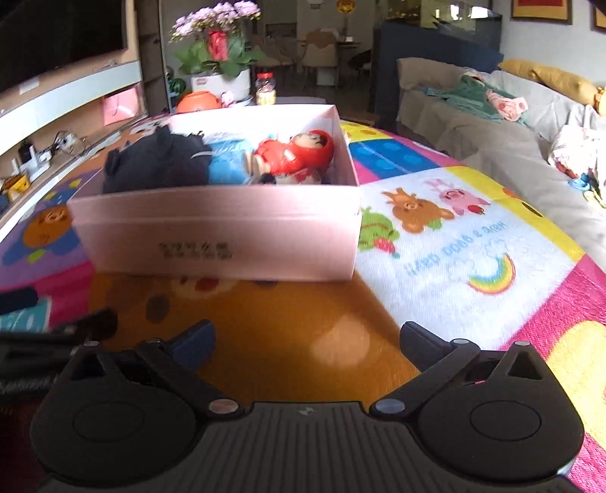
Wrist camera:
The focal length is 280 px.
From where the picture was taken, the red doll at (299,153) is about 24.3 cm away.
Measured point to point, the surface at (367,170) and the red doll at (299,153) are 9.4 cm apart.
The direct distance between the surface at (353,228) and the surface at (253,225) works out to 5.6 cm.
The Euclidean distance from the surface at (512,83) to the surface at (396,82) measures 83.0 cm.
The surface at (252,346) has a depth from the camera of 14.9 cm.
The surface at (252,346) lies at a distance from the surface at (280,110) of about 24.3 cm.
The range from the camera to the surface at (280,110) is 27.5 cm.
Given the surface at (396,82) and the surface at (253,225), the farther one from the lens is the surface at (396,82).
